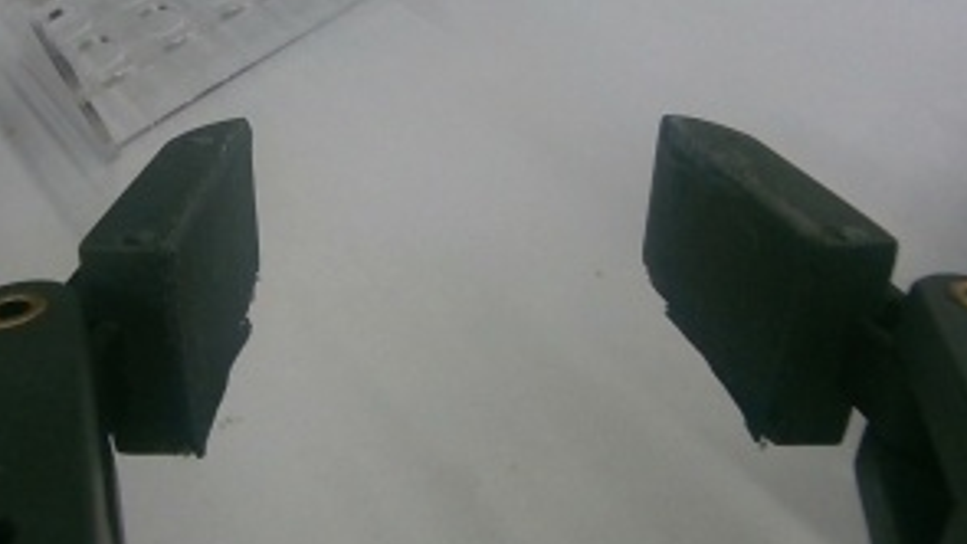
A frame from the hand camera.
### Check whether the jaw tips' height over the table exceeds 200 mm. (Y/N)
N.

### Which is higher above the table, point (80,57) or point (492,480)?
point (80,57)

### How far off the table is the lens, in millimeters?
185

